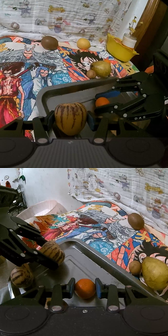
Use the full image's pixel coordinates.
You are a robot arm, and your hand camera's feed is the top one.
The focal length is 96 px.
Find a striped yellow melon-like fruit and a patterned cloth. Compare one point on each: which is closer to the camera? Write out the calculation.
Striped yellow melon-like fruit: at (70, 118), depth ≈ 12.3 cm
Patterned cloth: at (43, 16), depth ≈ 28.1 cm
Compare the depths: 12.3 < 28.1
Closer to the camera: striped yellow melon-like fruit
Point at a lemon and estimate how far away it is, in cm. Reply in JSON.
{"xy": [83, 43], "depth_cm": 38.9}
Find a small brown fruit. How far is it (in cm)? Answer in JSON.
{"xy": [91, 73], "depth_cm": 27.6}
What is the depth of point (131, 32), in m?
0.408
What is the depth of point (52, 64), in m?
0.273
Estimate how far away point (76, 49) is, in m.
0.394
